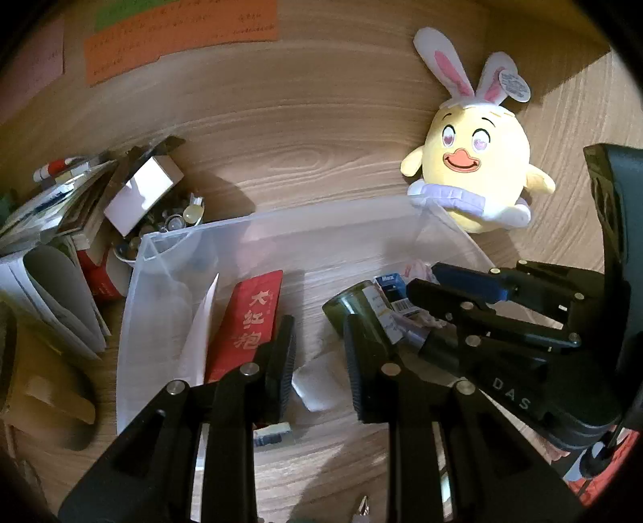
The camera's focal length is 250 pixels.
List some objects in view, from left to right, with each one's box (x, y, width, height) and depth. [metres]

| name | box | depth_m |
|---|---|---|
| white box | [104, 155, 79, 82] | 0.168 |
| clear plastic bin | [117, 196, 375, 236] | 0.227 |
| red tea packet | [205, 270, 78, 113] | 0.175 |
| yellow plush toy | [401, 28, 154, 205] | 0.224 |

